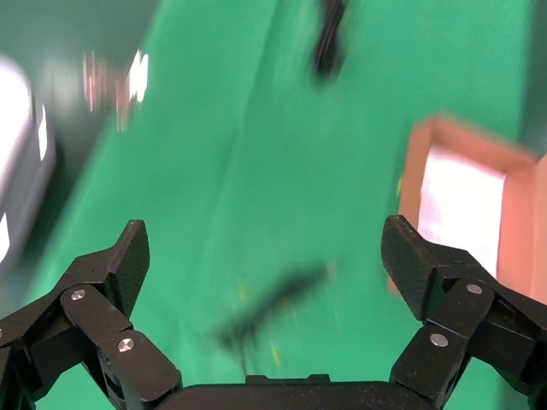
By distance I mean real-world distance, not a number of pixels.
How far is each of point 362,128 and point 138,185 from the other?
0.315 metres

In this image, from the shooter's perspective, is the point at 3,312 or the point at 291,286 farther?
the point at 291,286

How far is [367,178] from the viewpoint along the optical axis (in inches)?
20.57

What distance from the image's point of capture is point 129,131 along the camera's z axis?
16.62 inches

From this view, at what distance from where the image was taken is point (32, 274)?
0.363 meters

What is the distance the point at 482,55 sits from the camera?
2.112ft

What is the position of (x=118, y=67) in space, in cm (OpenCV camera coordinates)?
(-18.5, -16.4, 43.1)

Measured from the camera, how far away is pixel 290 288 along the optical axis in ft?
1.489

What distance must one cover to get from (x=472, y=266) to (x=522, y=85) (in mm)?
688

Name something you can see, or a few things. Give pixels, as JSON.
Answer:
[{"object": "blurred cord", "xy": [273, 303]}]

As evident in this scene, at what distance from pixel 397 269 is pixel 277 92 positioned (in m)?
0.398

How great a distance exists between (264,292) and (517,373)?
0.355 meters

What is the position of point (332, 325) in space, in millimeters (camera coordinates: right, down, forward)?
(71, 147, 462)

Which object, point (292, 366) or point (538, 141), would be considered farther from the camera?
point (538, 141)

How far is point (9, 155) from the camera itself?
37.4 centimetres

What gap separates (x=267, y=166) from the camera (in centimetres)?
47.4

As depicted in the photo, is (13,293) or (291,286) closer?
(13,293)

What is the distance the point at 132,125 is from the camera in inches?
16.69
